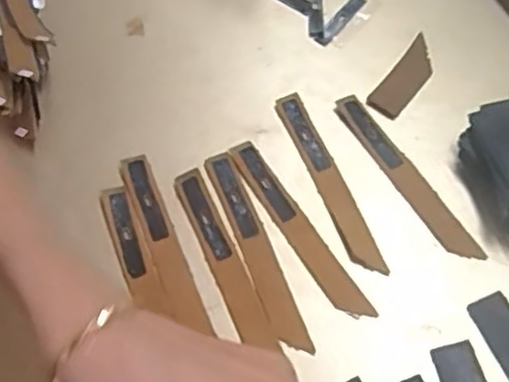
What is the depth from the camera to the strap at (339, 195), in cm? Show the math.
Edge pixels: (285, 96), (373, 272)
Actual span across the line of sight: about 11.7 cm
Span in the image = sqrt((373 - 285)^2 + (272 - 96)^2) = 197 px
Focal length: about 670 px
Distance = focal length * actual span / span in the image = 670 * 11.7 / 197 = 39.8 cm
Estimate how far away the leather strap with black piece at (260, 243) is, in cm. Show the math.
Edge pixels: (217, 155), (299, 350)
Actual span across the line of sight: about 11.8 cm
Span in the image = sqrt((299 - 217)^2 + (350 - 155)^2) = 212 px
Distance = focal length * actual span / span in the image = 670 * 11.8 / 212 = 37.3 cm
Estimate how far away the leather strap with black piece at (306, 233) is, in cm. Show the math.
Edge pixels: (235, 146), (360, 317)
Actual span across the line of sight: about 12.0 cm
Span in the image = sqrt((360 - 235)^2 + (317 - 146)^2) = 212 px
Distance = focal length * actual span / span in the image = 670 * 12.0 / 212 = 37.9 cm
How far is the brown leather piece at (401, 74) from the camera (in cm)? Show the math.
Edge pixels: (423, 35), (367, 105)
Actual span across the line of sight: about 6.0 cm
Span in the image = sqrt((423 - 367)^2 + (105 - 35)^2) = 90 px
Distance = focal length * actual span / span in the image = 670 * 6.0 / 90 = 44.7 cm
